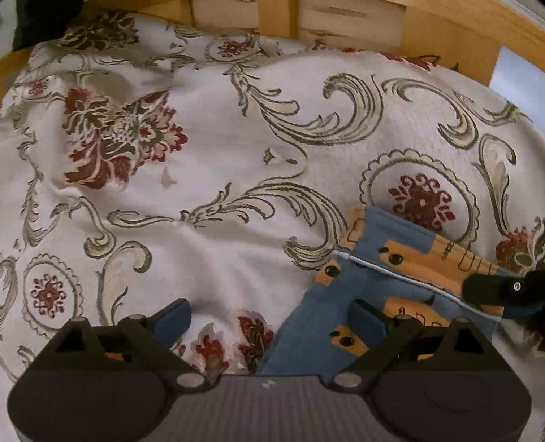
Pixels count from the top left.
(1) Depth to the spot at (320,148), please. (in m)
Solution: 0.182 m.
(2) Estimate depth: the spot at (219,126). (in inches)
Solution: 8.1 in.
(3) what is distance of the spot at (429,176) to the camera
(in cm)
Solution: 15.0 cm.
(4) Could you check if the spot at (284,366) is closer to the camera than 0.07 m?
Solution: No.
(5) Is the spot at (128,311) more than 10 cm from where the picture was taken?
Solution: Yes.
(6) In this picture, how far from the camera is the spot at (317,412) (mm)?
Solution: 46 mm.
